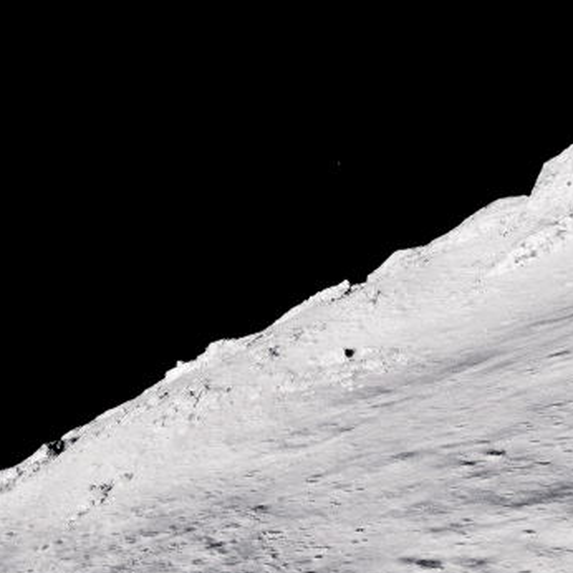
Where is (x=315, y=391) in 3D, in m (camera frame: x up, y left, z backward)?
(-8.25, -2.12, -40.28)

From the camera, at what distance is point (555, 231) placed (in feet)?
168

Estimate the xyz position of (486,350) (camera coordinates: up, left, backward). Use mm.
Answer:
(-4301, -12784, -34682)

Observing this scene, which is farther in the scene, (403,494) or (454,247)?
(454,247)

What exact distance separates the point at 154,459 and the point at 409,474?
26072mm

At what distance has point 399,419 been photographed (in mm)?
26848

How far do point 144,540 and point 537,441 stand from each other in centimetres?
1827

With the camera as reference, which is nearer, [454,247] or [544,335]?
[544,335]

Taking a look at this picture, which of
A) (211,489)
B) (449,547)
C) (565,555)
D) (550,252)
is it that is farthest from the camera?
(550,252)

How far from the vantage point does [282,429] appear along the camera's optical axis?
35563 mm

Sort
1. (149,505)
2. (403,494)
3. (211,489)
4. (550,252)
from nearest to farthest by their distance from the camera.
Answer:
(403,494), (211,489), (149,505), (550,252)

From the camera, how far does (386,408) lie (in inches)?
1198

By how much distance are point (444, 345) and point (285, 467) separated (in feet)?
61.4

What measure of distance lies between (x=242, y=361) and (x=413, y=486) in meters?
36.1

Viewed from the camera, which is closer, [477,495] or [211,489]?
[477,495]

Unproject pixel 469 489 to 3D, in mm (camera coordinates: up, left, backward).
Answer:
(-6504, -5753, -16686)

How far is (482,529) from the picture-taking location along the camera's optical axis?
14.3 metres

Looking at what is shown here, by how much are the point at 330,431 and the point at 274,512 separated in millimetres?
9985

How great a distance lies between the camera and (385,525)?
54.0 feet

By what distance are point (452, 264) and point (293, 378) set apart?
24.7m

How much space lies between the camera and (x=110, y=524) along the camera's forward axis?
31.4 m

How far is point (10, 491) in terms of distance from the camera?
5090 cm

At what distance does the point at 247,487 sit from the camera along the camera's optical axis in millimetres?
26294
